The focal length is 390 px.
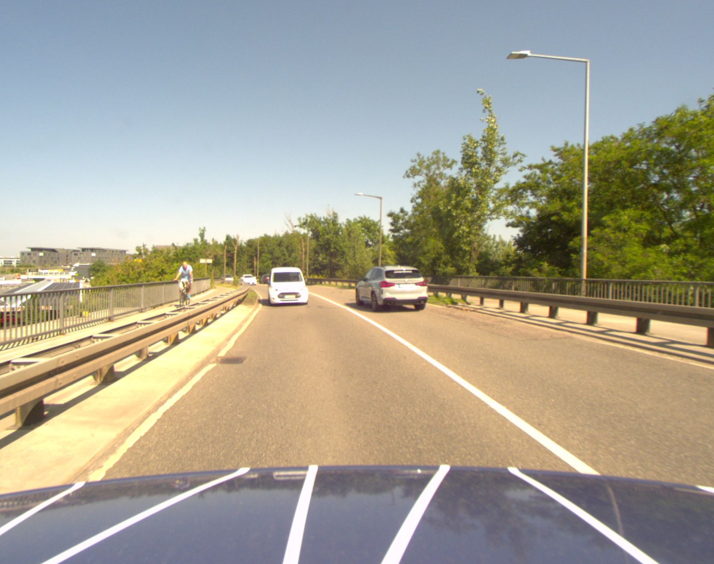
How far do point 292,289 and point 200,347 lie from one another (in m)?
9.60

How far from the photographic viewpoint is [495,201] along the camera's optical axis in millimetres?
26349

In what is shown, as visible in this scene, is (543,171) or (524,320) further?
(543,171)

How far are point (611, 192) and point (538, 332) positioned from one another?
13.2 metres

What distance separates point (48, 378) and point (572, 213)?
18.8m

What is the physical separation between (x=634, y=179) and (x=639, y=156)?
3.13 meters

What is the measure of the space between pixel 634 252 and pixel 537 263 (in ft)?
23.6

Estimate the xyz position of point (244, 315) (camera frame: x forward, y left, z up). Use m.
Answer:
(13.76, 4.15, -1.21)

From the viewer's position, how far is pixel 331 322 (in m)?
12.3

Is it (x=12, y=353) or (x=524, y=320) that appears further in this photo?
(x=524, y=320)

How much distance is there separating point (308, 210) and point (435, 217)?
21.5 m

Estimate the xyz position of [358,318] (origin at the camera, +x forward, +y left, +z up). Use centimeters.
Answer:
(1318, 2, -121)

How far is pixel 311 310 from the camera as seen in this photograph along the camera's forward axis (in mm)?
16302

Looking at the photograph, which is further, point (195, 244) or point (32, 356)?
point (195, 244)

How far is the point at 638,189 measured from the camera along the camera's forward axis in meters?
18.1

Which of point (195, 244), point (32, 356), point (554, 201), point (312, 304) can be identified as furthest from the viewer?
point (195, 244)

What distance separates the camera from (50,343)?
7.72 meters

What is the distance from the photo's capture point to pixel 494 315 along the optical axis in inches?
505

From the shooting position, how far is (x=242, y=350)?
26.4 feet

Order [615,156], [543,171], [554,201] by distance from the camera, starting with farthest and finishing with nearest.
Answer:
[543,171] → [554,201] → [615,156]

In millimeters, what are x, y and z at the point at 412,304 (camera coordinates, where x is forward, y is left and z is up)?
(12187, -1630, -660)

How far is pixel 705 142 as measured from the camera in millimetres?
13864

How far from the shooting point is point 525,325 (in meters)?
10.8
